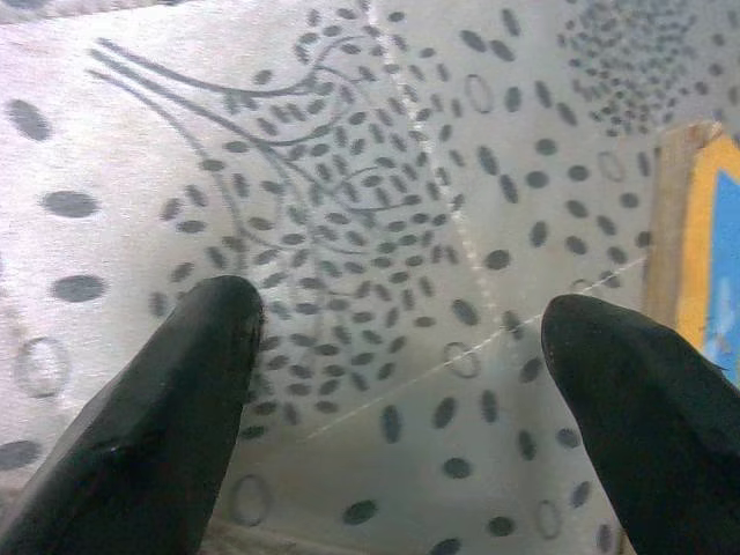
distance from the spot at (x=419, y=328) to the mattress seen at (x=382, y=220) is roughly 2.9 cm
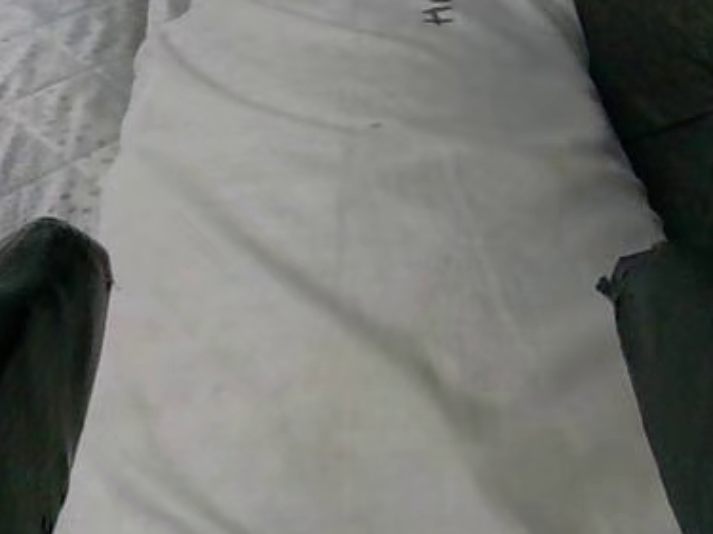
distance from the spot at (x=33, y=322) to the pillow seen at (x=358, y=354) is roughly 22.8 cm
